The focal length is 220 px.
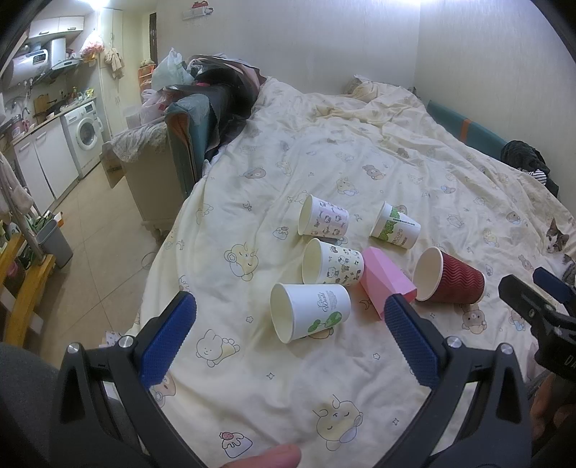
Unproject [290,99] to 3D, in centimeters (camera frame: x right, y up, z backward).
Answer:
(0.6, 68.1, -100.9)

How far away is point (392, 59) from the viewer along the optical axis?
1.22 metres

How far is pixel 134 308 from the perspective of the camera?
73.6cm

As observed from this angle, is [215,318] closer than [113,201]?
Yes

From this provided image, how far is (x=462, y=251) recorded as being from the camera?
363 mm

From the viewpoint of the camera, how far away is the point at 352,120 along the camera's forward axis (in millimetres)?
1005

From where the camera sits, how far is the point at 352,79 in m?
1.35

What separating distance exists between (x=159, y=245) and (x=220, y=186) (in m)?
0.79

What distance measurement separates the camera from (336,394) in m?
0.18

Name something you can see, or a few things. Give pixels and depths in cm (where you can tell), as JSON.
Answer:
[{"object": "tiled floor", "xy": [94, 230]}, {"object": "washing machine", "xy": [84, 136]}, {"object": "green-leaf cup", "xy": [396, 226], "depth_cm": 35.2}, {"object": "pink-print cup", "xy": [324, 221], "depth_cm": 34.7}, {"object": "cream bedspread", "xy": [324, 154], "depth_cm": 62.3}, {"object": "dark red ribbed cup", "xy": [448, 275], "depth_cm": 25.3}]

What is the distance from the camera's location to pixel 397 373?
0.21 meters

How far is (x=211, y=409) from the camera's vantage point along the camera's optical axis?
0.15 m

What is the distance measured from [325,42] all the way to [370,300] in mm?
1690

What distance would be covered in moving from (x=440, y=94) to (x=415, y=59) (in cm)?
44.0

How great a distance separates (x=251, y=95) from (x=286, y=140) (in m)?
0.59

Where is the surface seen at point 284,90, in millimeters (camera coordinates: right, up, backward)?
(-28, 781, -1051)

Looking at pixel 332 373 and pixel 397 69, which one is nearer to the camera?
pixel 332 373

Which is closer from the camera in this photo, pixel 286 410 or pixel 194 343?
pixel 286 410
